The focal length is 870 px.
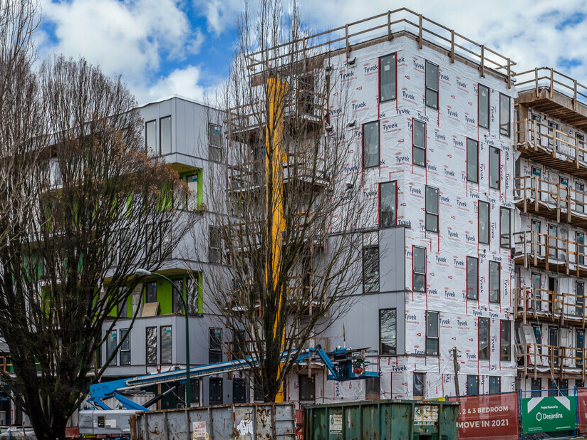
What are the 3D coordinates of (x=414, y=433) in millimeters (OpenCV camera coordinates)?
(3589, 6367, 25723)

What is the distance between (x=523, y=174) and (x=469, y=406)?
50.5ft

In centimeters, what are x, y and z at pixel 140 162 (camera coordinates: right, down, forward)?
(-551, -207, 3196)

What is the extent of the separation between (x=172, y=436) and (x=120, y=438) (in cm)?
484

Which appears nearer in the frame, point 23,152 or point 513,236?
point 23,152

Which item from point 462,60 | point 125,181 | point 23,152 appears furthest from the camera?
point 462,60

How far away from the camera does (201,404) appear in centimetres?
3905

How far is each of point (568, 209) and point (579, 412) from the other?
1410 cm

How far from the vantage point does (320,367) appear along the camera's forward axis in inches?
1407

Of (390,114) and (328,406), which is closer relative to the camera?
(328,406)

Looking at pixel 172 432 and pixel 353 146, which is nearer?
pixel 172 432

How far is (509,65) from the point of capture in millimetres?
40988

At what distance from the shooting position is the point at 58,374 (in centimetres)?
3034

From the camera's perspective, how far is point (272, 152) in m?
29.3

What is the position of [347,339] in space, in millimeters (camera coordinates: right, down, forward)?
(2231, 4977, 36067)

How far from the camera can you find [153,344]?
135ft

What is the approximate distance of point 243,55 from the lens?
1194 inches

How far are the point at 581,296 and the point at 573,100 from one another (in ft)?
32.1

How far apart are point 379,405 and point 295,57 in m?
12.0

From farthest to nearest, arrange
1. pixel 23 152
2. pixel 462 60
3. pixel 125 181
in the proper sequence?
pixel 462 60, pixel 125 181, pixel 23 152

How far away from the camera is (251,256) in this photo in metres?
28.8

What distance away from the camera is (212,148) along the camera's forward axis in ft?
109

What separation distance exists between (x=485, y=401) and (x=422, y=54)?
15.1 m
